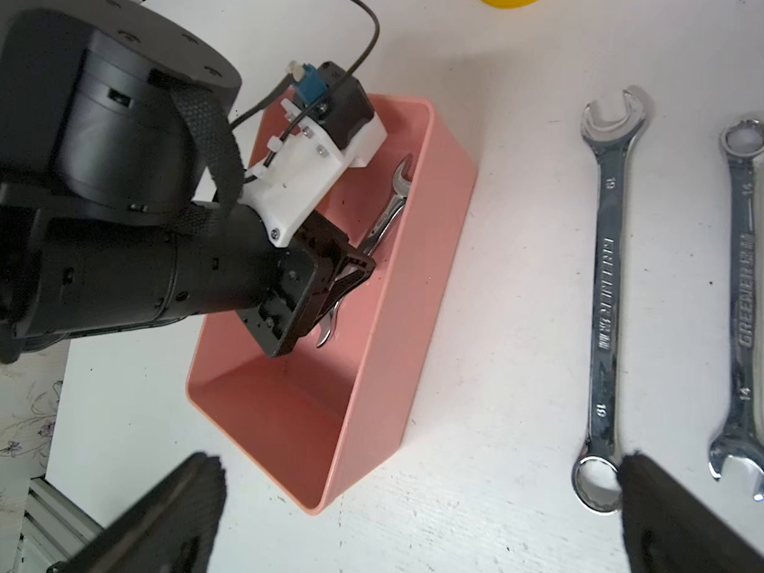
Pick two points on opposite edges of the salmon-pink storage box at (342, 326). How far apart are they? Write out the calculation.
True size ≈ 24.3 cm
Edge pixels: (247, 454), (469, 158)
Apparent size = √((469 − 247)² + (454 − 158)²) = 370 px
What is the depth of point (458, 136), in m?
0.320
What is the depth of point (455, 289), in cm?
30.1
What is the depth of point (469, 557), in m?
0.268
